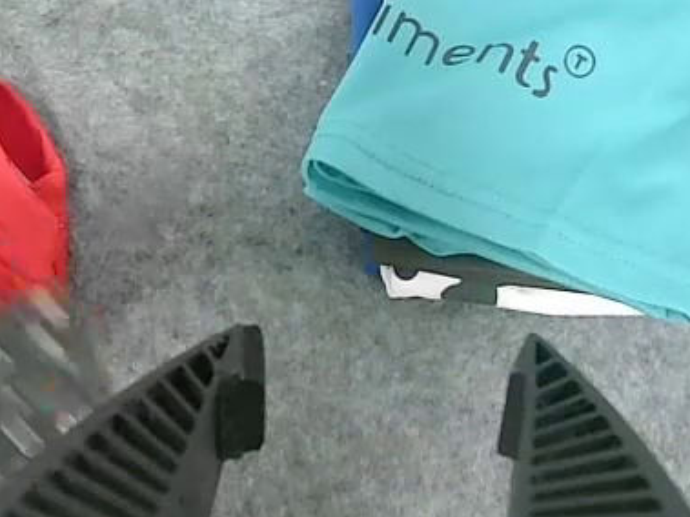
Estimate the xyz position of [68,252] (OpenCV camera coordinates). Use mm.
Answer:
(-100, -2, 295)

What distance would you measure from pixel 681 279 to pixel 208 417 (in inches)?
7.73

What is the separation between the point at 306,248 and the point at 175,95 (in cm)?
8.0

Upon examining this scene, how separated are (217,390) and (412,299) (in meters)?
0.210

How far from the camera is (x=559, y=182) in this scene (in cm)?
27.7

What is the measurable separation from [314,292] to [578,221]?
102 millimetres

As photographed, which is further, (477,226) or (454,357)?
(454,357)

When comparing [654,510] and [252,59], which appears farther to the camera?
[252,59]

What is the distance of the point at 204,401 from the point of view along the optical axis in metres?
0.116

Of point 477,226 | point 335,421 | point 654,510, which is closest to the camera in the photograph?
point 654,510

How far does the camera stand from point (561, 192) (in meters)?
0.275

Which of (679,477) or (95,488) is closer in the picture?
(95,488)

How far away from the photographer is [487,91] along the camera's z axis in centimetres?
28.6

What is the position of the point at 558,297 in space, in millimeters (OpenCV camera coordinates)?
(80, 14, 311)

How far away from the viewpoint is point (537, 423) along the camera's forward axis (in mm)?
110

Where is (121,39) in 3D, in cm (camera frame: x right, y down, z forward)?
(-9.0, -8.8, 32.3)

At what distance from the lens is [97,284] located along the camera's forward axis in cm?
30.1

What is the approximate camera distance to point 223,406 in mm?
119

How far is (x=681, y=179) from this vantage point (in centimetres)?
27.9

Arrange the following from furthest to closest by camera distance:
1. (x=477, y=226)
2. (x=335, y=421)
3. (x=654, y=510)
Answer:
(x=335, y=421), (x=477, y=226), (x=654, y=510)

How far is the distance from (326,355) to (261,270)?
4.1 cm

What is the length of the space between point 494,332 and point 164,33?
17.8 cm

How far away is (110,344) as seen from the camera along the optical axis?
29.7cm
